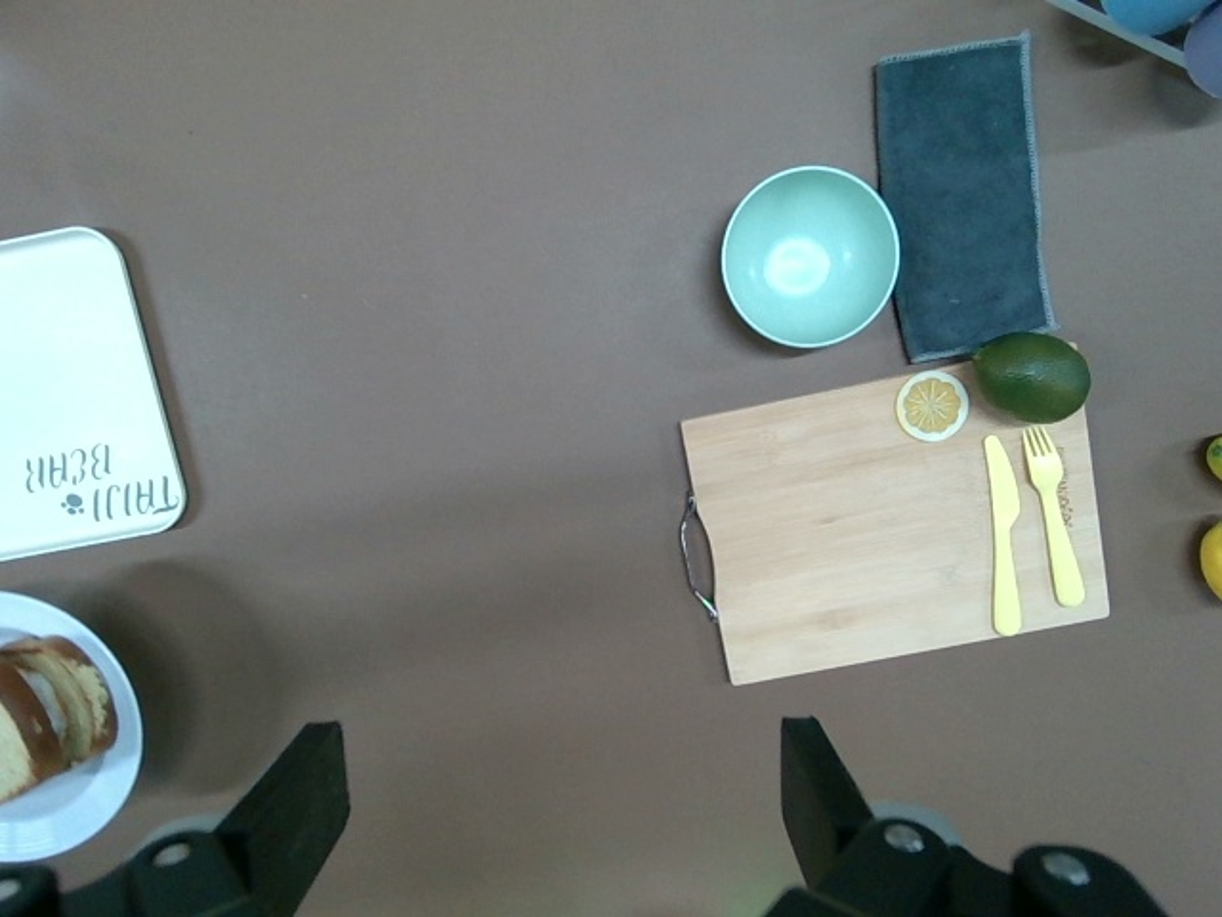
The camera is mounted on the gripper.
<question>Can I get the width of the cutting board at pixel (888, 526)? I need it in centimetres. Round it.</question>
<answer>32 cm</answer>
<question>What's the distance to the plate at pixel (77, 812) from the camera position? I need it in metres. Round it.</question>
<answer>0.59 m</answer>
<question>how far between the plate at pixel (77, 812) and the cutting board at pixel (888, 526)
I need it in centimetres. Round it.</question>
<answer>71 cm</answer>
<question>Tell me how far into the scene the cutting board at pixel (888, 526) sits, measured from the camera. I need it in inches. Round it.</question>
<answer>24 in</answer>
